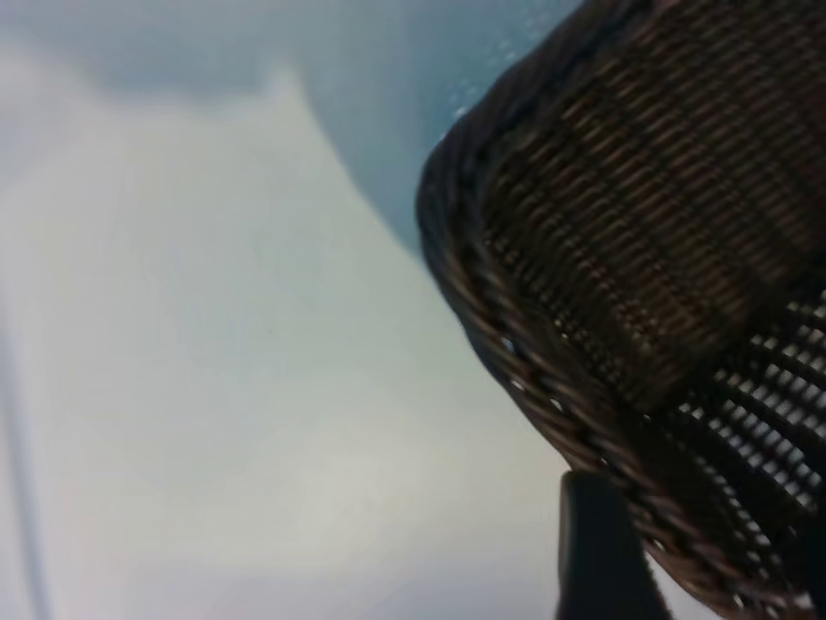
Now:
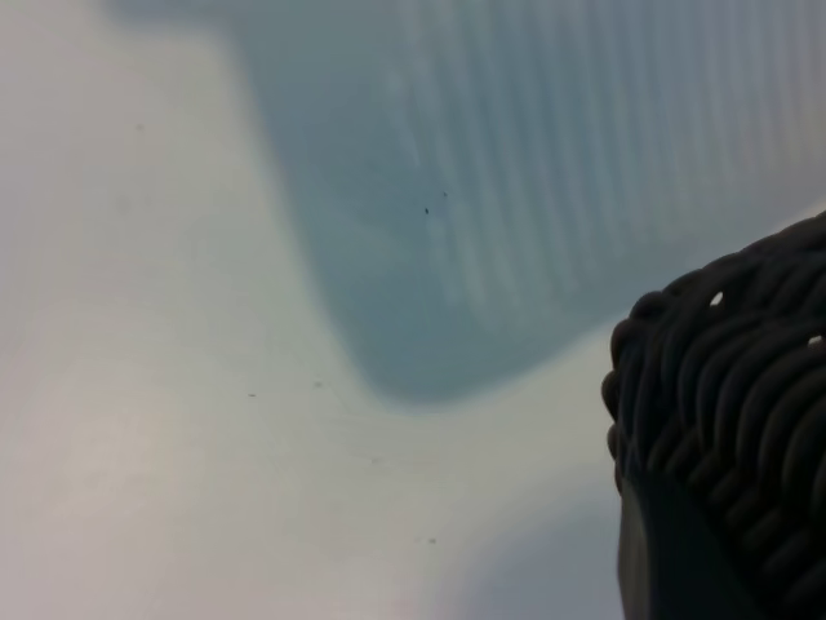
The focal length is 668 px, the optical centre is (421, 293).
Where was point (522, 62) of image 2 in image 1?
out of view
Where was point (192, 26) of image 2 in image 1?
out of view
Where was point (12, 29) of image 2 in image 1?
out of view
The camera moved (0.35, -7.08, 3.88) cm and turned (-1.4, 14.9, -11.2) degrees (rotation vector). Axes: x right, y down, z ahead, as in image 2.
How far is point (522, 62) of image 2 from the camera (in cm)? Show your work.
Match in image 1: out of view, so can't triangulate
Estimated depth ≈ 16.2 cm
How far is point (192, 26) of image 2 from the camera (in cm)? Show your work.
Match in image 1: out of view, so can't triangulate
Estimated depth ≈ 12.7 cm
